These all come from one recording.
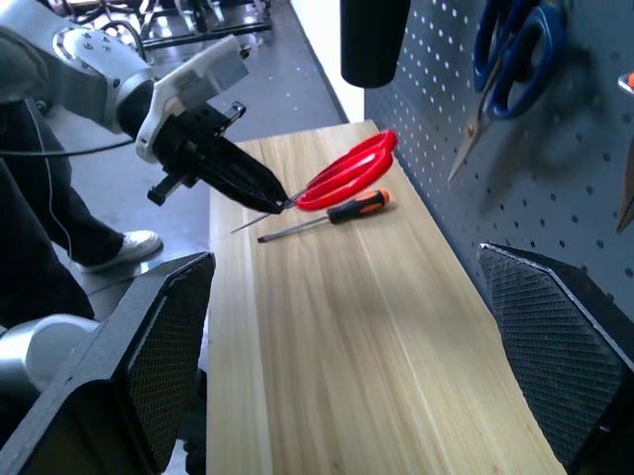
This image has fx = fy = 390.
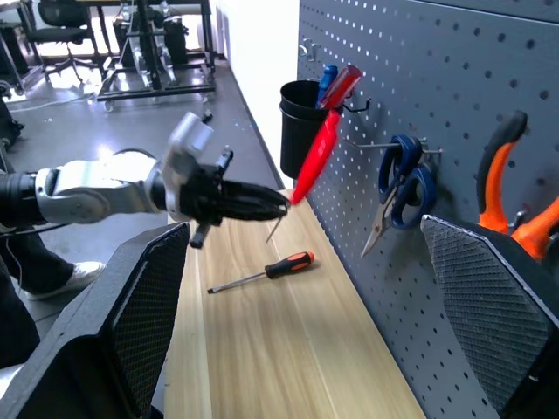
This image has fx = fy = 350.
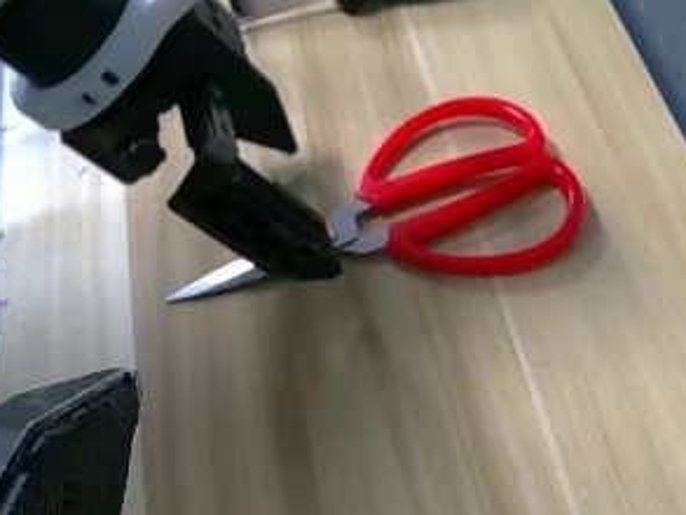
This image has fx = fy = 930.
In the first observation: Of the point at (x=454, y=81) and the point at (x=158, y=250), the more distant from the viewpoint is the point at (x=158, y=250).
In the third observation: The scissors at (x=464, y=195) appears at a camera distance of 37.2 cm.
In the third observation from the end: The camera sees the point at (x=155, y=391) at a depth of 6.6 cm.
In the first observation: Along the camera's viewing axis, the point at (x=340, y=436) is 32.5 cm out.
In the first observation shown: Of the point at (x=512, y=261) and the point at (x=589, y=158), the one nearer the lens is the point at (x=512, y=261).
